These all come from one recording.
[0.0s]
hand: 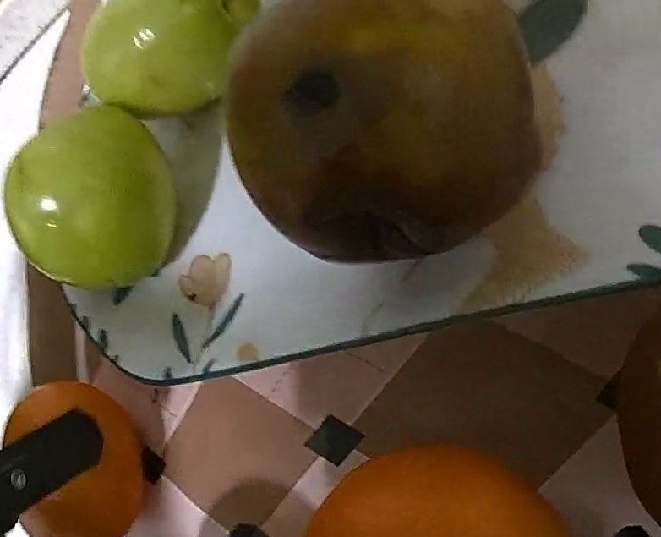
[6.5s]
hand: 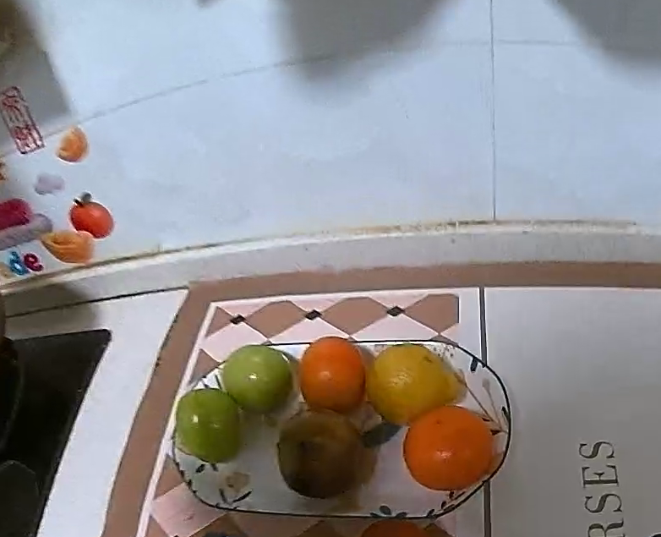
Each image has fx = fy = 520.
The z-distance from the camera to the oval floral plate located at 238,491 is 37.9 centimeters.
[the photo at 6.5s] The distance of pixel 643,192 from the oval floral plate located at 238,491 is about 45.3 centimeters.
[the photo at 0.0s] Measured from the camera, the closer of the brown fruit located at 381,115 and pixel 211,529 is the brown fruit located at 381,115.
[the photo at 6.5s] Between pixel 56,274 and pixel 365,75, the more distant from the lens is pixel 56,274.
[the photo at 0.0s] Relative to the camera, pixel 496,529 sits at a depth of 7.9 centimeters.
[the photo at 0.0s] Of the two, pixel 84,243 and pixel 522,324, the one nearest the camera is pixel 522,324.
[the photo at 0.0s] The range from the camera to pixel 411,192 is 8.4 centimeters.
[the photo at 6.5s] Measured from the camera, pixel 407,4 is 37.1 centimeters away.
